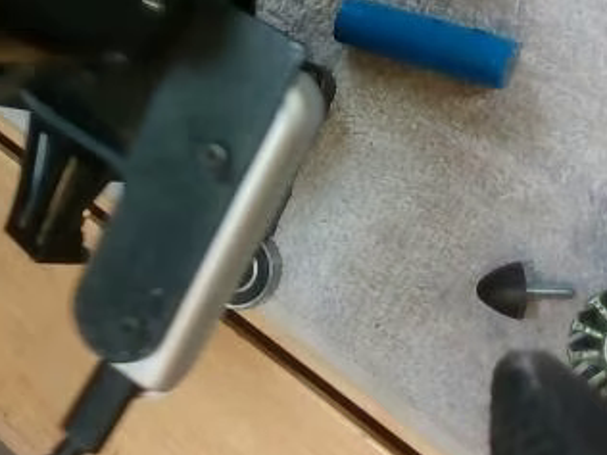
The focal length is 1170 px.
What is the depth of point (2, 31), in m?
0.21
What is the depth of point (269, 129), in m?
0.25
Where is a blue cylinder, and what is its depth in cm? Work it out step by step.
Pixel: (471, 54)
Edge pixels: (336, 18), (514, 66)
Size in the image = √((514 − 336)² + (66 − 18)²) = 184 px
Physical size ≈ 6.6 cm
Depth = focal length × physical size / size in the image = 1170 × 6.6 / 184 = 42.0 cm
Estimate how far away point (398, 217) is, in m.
0.43
